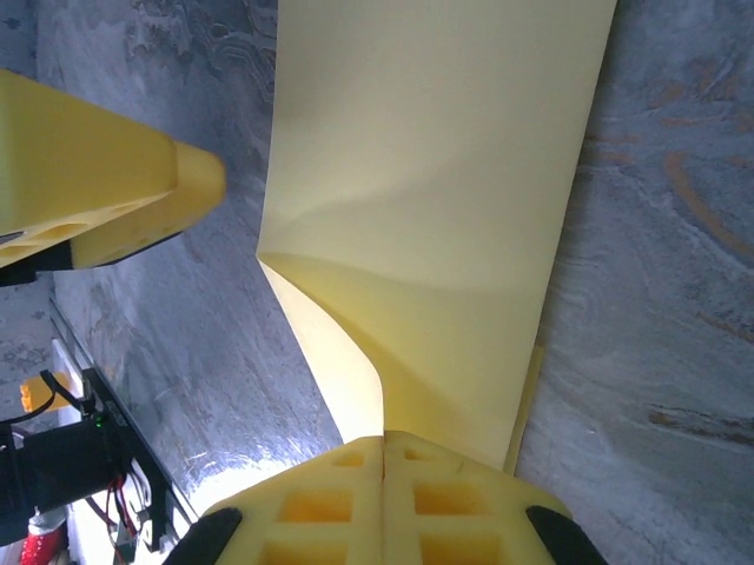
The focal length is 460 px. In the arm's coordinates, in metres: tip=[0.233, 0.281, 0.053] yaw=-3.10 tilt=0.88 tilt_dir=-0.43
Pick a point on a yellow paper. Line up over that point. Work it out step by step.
Yellow paper: at (430, 120)
Spot straight below the gripper: (484, 411)
Gap right in the image ≈ -0.014 m
Gap up in the image ≈ 0.075 m
Image right, in the arm's axes = (cos(yaw), sin(yaw)) = (cos(-3.10), sin(-3.10)) = (-0.999, -0.042)
Image up, in the arm's axes = (-sin(yaw), cos(yaw)) = (0.042, -0.999)
Move = gap right × image right + gap up × image up = -0.014 × (-0.999, -0.042) + 0.075 × (0.042, -0.999) = (0.017, -0.074) m
Goal = tip + move = (0.233, 0.281) + (0.017, -0.074) = (0.250, 0.207) m
Distance to move = √(0.017² + (-0.074)²) = 0.076 m
Lined up to begin with (within 0.02 m)? 0.076 ≥ 0.02, so no
